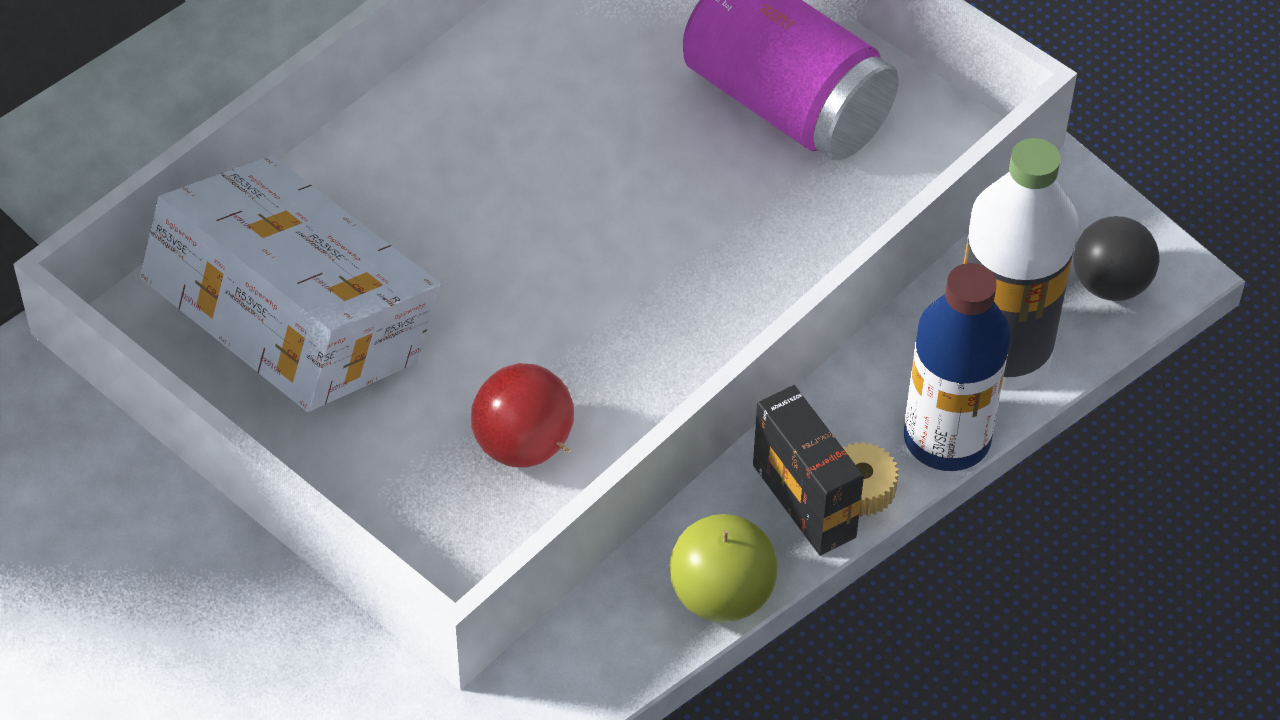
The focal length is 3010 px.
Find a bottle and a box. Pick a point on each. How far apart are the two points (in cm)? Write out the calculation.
Bottle: pixel (957, 372), depth ~ 185.4 cm
Box: pixel (289, 281), depth ~ 190.0 cm
Gap in the image plane ~ 42.1 cm
Depth gap = 190.0 - 185.4 = 4.6 cm
Distance = sqrt(gap in the image plane**2 + depth gap**2) = sqrt(42.1**2 + 4.6**2) = 42.4 cm
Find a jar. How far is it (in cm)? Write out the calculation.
Position in the image: (793, 70)
Edge pixels: (756, 113), (822, 14)
Apparent size = sqrt((822 - 756)**2 + (113 - 14)**2) = 119 px
True size ~ 8.1 cm
Distance = focal length * true size / apparent size = 3010 * 8.1 / 119 = 204.9 cm
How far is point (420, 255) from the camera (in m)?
2.04
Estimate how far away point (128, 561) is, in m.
1.89
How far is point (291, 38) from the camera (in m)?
2.16
